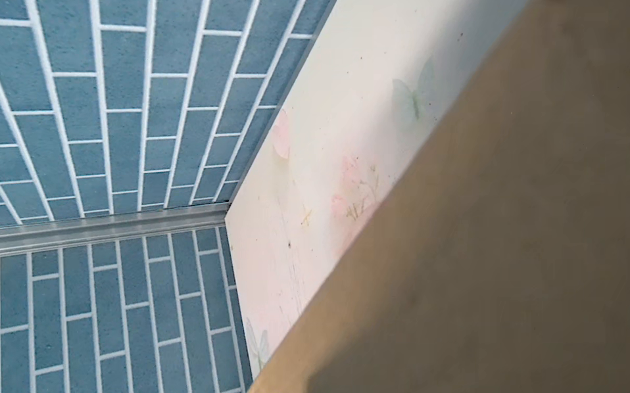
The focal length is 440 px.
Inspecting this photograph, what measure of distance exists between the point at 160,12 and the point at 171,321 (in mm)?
506

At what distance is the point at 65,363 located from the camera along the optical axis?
660mm

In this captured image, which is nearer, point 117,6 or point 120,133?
point 117,6

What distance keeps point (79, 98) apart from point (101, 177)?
0.608 ft

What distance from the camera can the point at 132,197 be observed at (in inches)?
27.43

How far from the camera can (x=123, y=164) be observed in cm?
58.6

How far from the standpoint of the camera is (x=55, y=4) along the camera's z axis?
33.1 cm

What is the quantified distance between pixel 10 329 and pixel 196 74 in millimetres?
477

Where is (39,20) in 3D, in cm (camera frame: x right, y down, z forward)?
(-20.9, -12.6, 34.0)

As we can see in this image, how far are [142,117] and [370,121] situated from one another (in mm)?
295

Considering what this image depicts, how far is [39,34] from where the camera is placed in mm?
352

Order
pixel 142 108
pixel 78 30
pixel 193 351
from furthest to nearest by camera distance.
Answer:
pixel 193 351 > pixel 142 108 > pixel 78 30

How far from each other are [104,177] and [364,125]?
0.423m

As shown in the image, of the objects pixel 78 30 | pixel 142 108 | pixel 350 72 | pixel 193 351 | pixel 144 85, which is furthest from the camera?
pixel 193 351

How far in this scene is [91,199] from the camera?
659 mm

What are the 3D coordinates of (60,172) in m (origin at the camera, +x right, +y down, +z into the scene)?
(-0.320, -0.028, 0.563)

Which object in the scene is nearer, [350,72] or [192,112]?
[350,72]

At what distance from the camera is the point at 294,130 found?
0.449 meters

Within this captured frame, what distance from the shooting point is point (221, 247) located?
805mm

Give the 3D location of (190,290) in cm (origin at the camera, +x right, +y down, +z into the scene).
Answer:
(-20.9, 15.0, 75.8)

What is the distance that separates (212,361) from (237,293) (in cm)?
11.2

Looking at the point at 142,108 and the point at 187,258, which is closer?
the point at 142,108

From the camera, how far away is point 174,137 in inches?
21.90
